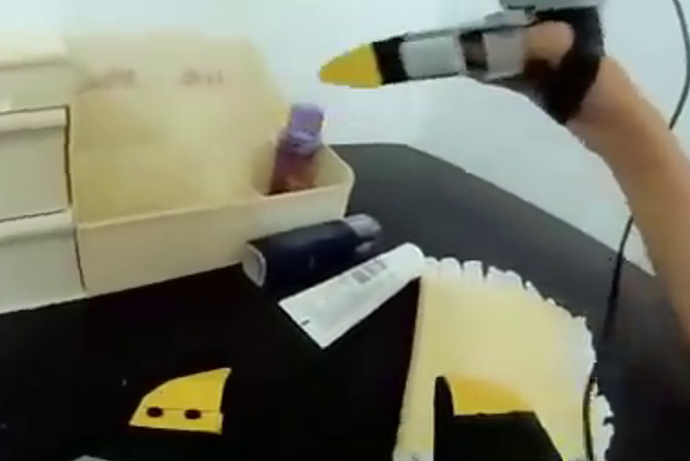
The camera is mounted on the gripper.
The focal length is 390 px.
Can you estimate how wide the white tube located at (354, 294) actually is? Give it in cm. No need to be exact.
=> 3 centimeters.
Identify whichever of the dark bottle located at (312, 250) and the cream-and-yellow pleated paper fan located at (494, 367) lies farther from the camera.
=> The dark bottle.
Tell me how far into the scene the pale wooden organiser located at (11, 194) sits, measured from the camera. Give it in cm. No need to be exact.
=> 15 centimeters.
